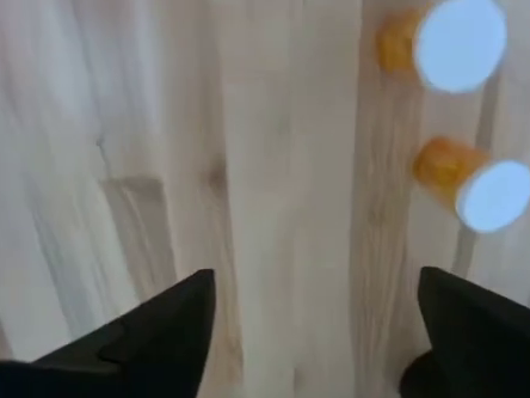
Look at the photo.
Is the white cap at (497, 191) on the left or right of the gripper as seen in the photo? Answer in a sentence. Relative to my fingers, the white cap at (497, 191) is on my right.
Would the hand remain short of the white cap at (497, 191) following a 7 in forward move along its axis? no
